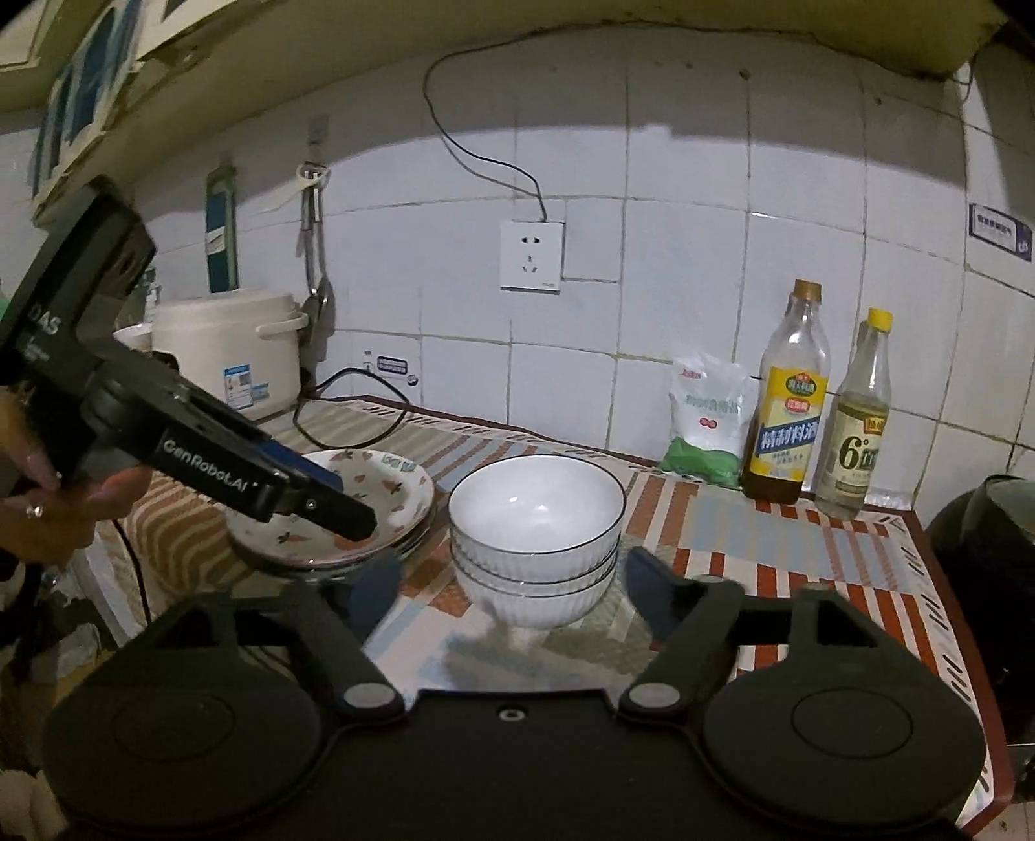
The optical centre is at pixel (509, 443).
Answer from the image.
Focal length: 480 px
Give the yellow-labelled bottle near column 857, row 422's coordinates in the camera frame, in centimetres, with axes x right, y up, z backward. 39.0, 2.9, -43.8
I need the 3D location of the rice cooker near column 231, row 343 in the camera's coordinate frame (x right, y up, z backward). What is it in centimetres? -41.4, 15.6, -61.9
